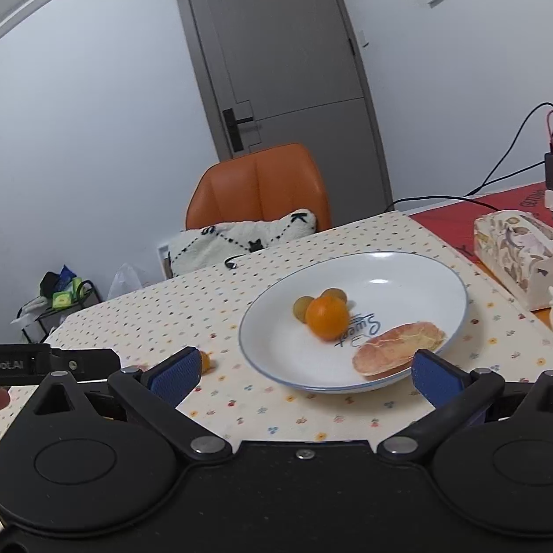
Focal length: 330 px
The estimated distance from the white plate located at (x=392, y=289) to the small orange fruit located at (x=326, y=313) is 4 inches.
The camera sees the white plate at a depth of 13 inches.
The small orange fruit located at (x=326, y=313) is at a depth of 12 inches.
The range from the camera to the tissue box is 10 inches.
